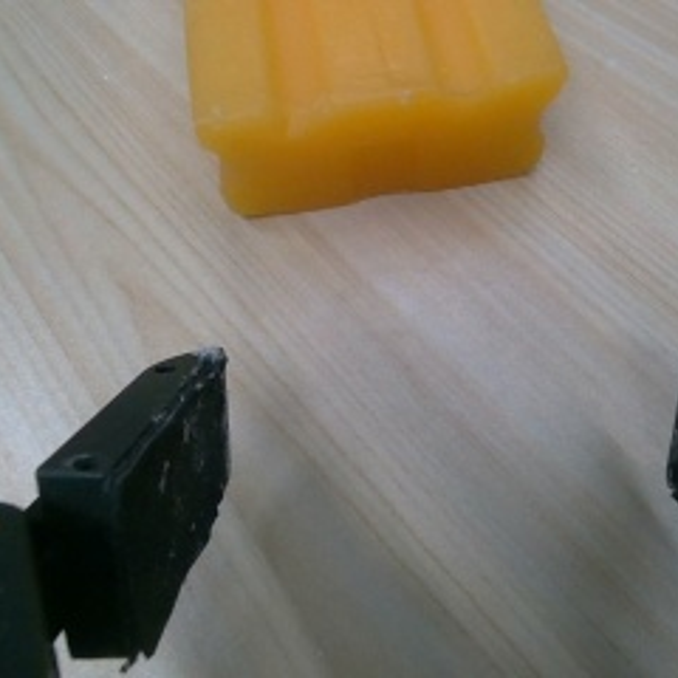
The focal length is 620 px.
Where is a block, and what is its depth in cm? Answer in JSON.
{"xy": [363, 91], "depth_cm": 11.4}
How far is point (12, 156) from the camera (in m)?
0.15
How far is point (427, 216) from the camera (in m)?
0.14
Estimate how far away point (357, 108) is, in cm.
11.3
